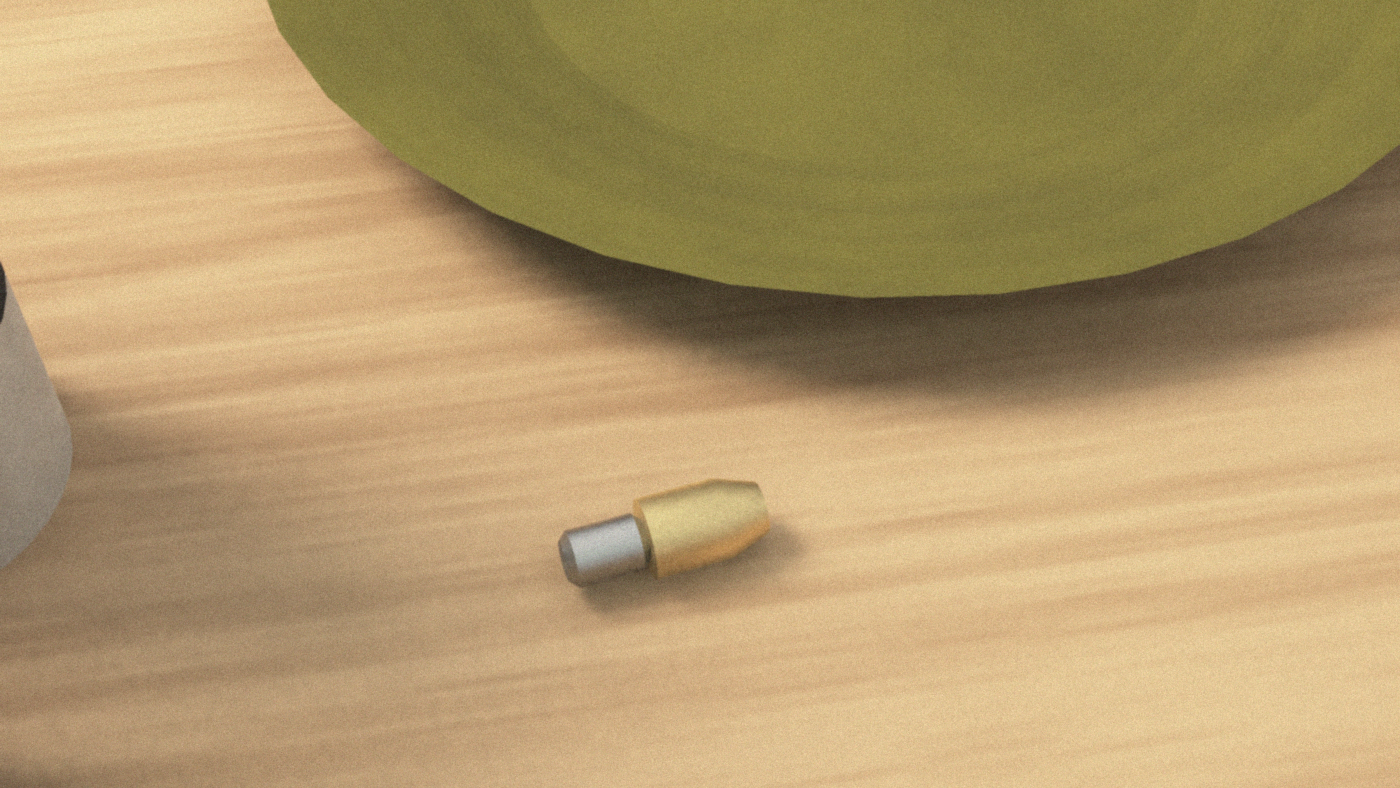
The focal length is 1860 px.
Which would the camera see as farther away: the plug at (668, 532) or the spot at pixel (811, 71)?

spot at pixel (811, 71)

What depth does the camera see the spot at pixel (272, 210) at, in inches?

14.5

Please tell me the depth of the spot at pixel (737, 677) as seen from the camera. (Unit: inches)

11.7

More than 6 in between the camera and the spot at pixel (1211, 49)?

yes

Is the spot at pixel (737, 262) less than 30 in out from the lens?

yes

Estimate the true distance between the plug at (668, 532) and the spot at pixel (1173, 138). (Unit: inches)

5.5

Need depth of the spot at pixel (1331, 717) from the camera. (Unit: inches)

11.5

How much distance separates the camera from the spot at pixel (1173, 138), in inches?

14.4

